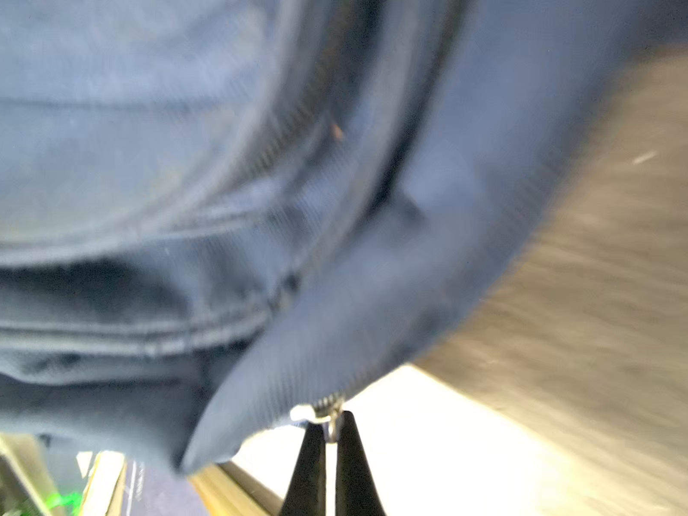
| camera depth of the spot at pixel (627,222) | 0.08 metres |
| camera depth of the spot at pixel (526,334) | 0.10 metres |
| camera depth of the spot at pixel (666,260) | 0.08 metres |
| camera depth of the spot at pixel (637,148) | 0.08 metres |
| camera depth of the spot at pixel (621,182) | 0.08 metres |
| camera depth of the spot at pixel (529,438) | 0.10 metres |
